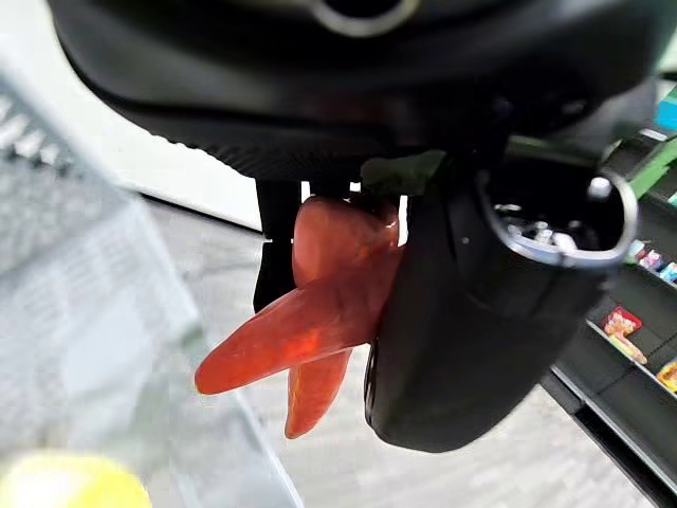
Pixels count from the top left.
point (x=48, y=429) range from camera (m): 0.16
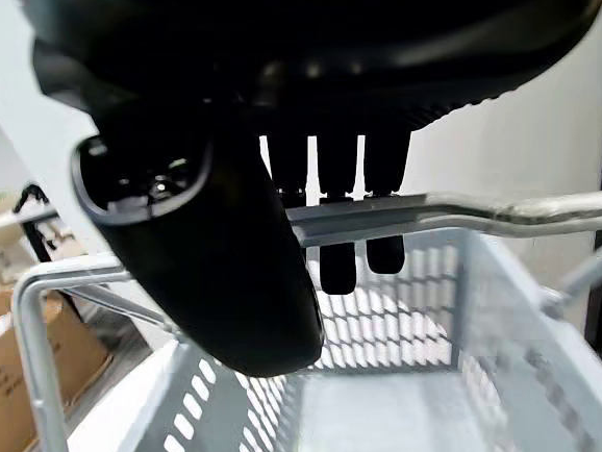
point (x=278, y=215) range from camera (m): 0.06
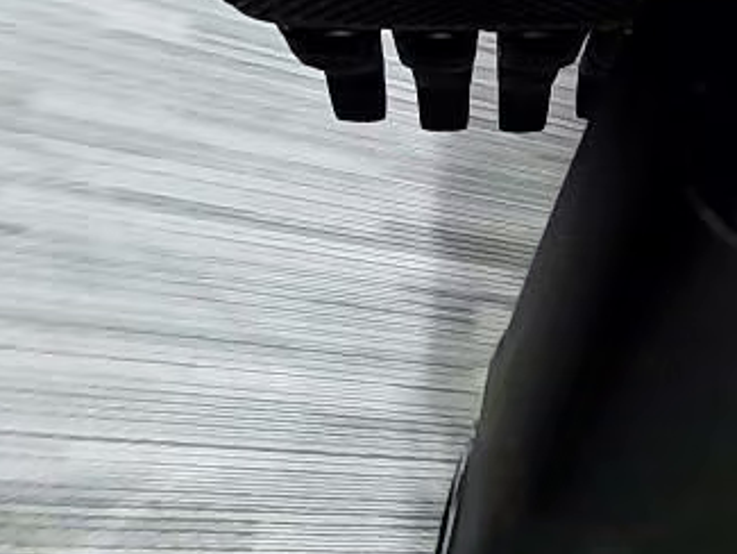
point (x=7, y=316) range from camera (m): 0.63
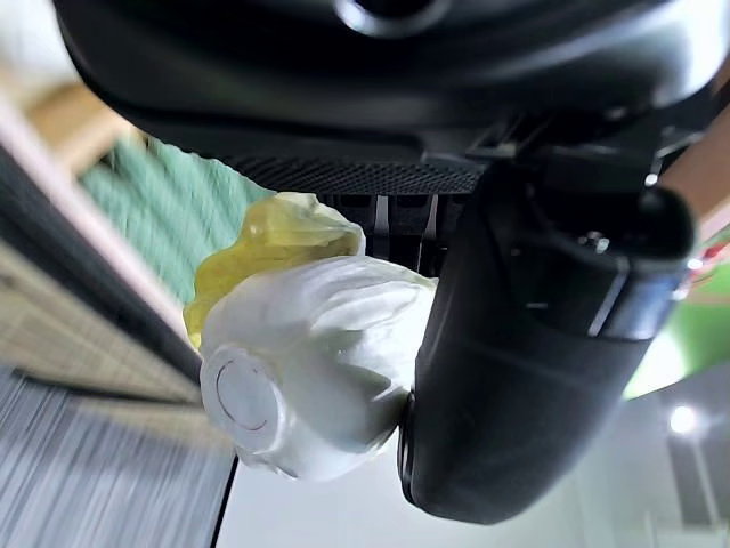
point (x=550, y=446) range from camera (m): 0.06
